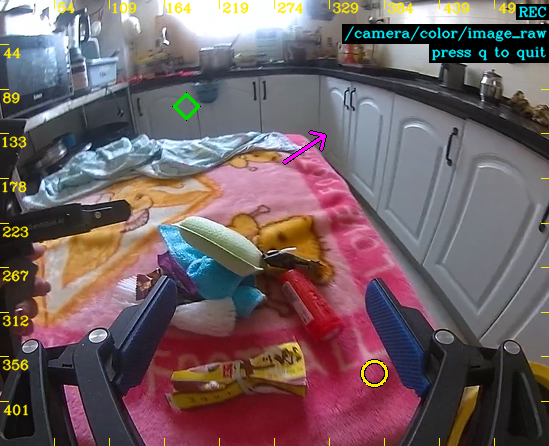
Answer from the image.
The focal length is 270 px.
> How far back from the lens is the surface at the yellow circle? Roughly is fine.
21 centimeters
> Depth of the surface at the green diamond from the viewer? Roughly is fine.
154 centimeters
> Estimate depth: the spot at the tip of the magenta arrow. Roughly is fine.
177 centimeters
